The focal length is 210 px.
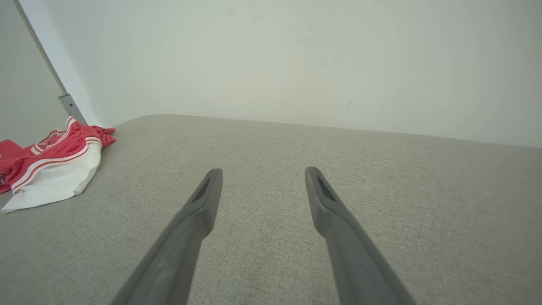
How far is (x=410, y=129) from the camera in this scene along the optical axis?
1.585 feet

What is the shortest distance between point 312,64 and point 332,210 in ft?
1.645

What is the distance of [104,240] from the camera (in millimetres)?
211

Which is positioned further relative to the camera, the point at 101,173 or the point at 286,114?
the point at 286,114

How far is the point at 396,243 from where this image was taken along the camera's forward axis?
0.562 feet

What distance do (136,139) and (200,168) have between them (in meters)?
0.230

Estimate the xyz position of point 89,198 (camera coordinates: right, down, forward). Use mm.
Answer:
(-250, 41, 271)

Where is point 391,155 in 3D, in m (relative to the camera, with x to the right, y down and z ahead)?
(0.167, -0.017, 0.286)

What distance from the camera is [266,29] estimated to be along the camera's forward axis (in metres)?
0.499

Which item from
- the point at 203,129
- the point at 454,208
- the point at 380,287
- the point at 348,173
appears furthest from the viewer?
the point at 203,129

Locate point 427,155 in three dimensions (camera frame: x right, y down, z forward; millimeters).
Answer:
(216, -17, 280)

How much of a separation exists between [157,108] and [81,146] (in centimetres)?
48.7

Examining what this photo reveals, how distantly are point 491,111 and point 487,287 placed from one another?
45.0 cm

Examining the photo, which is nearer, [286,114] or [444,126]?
[444,126]

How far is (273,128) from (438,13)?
37.7 centimetres

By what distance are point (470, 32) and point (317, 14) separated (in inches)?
11.63

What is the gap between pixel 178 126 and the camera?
473 mm

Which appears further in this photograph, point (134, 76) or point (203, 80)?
point (134, 76)

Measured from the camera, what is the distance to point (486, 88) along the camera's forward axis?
1.275ft

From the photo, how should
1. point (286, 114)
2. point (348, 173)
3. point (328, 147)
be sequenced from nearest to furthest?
point (348, 173) < point (328, 147) < point (286, 114)

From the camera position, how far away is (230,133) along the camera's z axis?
0.396m

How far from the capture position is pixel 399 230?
18.1 centimetres

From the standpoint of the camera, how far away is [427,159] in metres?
0.271
